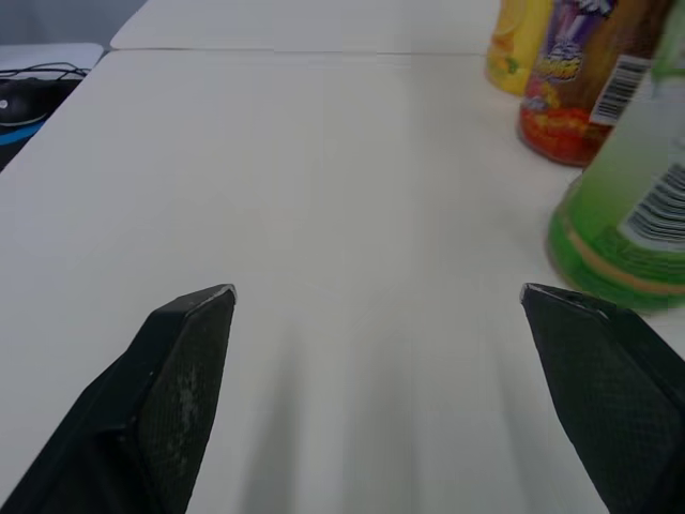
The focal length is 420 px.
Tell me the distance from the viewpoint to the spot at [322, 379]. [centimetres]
About 15.1 centimetres.
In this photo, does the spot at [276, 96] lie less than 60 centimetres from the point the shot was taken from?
Yes.
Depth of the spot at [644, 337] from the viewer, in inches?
About 2.7 inches.
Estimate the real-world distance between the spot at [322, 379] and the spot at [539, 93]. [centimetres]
About 17.8 centimetres.
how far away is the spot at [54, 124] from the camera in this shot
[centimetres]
About 26.6 centimetres.
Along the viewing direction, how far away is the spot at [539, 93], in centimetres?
About 21.4 centimetres.
